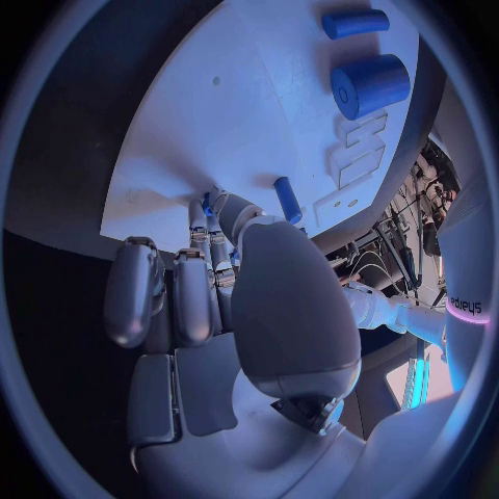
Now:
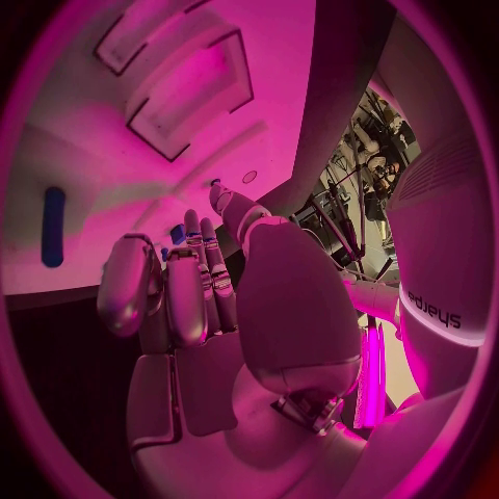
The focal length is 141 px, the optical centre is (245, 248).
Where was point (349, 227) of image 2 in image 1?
[409, 255]
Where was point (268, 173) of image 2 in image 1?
[360, 201]
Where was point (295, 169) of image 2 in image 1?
[373, 200]
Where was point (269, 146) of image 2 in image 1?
[367, 185]
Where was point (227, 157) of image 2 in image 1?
[348, 190]
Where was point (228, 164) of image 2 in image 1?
[347, 194]
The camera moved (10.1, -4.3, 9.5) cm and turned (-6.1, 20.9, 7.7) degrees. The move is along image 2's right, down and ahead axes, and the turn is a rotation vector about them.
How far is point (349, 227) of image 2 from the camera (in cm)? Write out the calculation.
Match in image 1: (409, 255)
Lens distortion: too large to triangulate
Depth by eye: about 57.8 cm
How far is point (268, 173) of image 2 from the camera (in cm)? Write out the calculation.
Match in image 1: (360, 201)
Lens distortion: too large to triangulate
Depth by eye: about 20.9 cm
